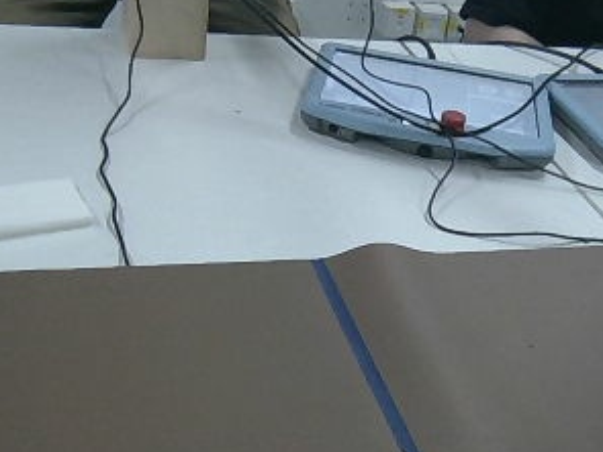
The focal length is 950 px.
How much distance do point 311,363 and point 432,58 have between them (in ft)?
2.617

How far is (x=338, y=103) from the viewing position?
3.658ft

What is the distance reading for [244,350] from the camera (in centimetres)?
59.5

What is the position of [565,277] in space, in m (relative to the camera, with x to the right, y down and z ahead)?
(0.201, 0.039, 0.712)

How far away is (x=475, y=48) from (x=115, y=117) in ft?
1.910

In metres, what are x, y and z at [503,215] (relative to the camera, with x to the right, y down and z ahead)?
(0.214, -0.011, 0.997)

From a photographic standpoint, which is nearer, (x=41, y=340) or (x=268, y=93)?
(x=41, y=340)

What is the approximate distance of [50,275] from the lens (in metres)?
0.638

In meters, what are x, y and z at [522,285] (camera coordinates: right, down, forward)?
(0.163, 0.044, 0.694)

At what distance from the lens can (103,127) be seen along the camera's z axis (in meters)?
1.057

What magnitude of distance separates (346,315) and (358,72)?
615 millimetres

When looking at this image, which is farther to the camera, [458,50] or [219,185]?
[458,50]

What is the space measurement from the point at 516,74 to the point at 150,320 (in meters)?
0.791

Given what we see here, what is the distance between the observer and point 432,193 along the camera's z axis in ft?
3.343

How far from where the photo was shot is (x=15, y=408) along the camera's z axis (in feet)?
1.738

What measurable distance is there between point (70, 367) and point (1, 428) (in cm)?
6.1

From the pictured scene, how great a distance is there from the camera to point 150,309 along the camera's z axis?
24.34 inches

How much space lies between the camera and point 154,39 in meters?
1.217

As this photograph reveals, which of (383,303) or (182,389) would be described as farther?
(383,303)

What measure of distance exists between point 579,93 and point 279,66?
1.298 ft

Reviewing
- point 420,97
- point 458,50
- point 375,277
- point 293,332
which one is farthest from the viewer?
point 458,50

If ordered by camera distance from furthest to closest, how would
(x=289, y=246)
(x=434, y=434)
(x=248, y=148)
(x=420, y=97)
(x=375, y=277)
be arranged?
(x=420, y=97) > (x=248, y=148) > (x=289, y=246) > (x=375, y=277) > (x=434, y=434)

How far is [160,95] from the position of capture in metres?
1.146
